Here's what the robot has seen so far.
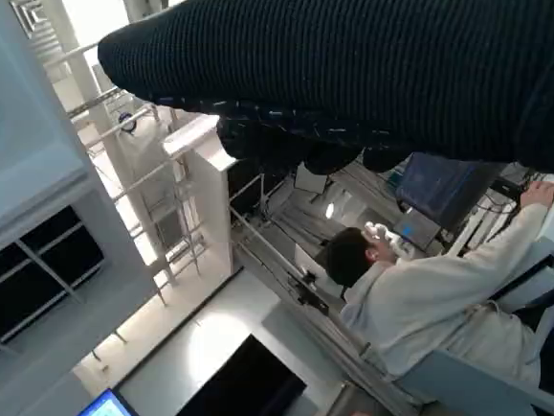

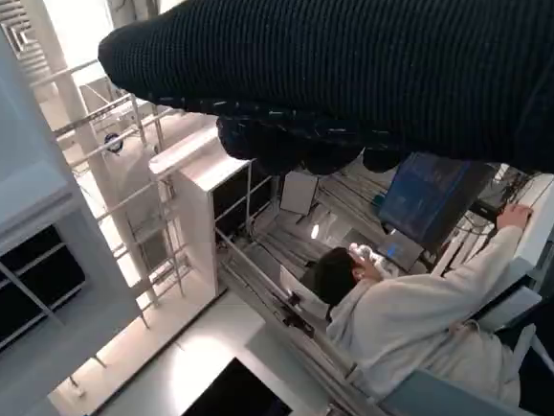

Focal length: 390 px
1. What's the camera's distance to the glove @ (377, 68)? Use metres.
0.059 metres
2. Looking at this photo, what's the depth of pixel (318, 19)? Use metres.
0.062 metres
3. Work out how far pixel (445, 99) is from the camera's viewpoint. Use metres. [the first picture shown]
0.057 metres
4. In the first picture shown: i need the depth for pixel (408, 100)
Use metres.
0.060 metres
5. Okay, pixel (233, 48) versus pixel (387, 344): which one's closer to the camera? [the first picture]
Pixel (233, 48)
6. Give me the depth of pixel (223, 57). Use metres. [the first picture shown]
0.071 metres
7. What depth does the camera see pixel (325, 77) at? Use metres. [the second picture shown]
0.063 metres
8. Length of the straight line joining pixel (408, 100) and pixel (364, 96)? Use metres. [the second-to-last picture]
0.007 metres
